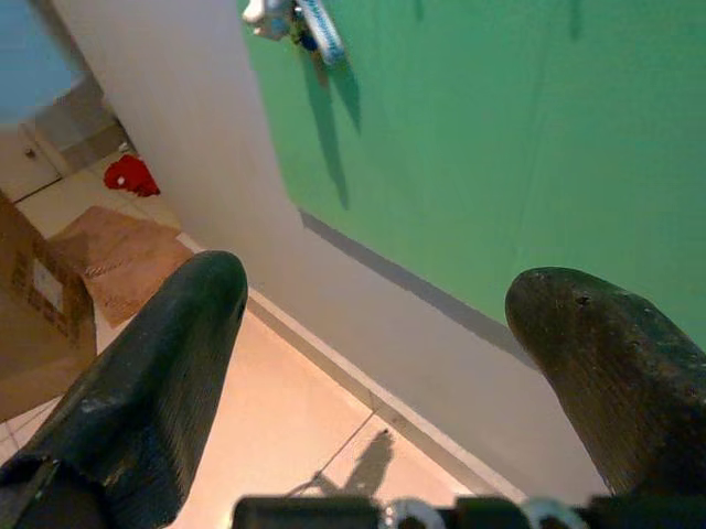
From the spot at pixel <494, 246>, how far is the spot at pixel <444, 246>? Give it in cm. Format: JSON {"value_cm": 5.4}
What's the distance from my viewpoint to the spot at pixel <444, 246>? Give it in cm. Format: JSON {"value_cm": 37.7}
Say how far the spot at pixel <618, 459> is from the spot at pixel <648, 212>. Give it in cm. Format: JSON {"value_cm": 20.6}
Which has the lower depth value, the spot at pixel <513, 92> or the spot at pixel <618, 459>? Format: JSON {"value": "spot at pixel <618, 459>"}
How far from the camera would you say the spot at pixel <494, 246> is? Give it in cm. Format: JSON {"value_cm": 33.2}
Find the real distance, not the image one, between the spot at pixel <560, 60> and the spot at pixel <513, 92>. Give it in cm. Format: JSON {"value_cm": 3.2}
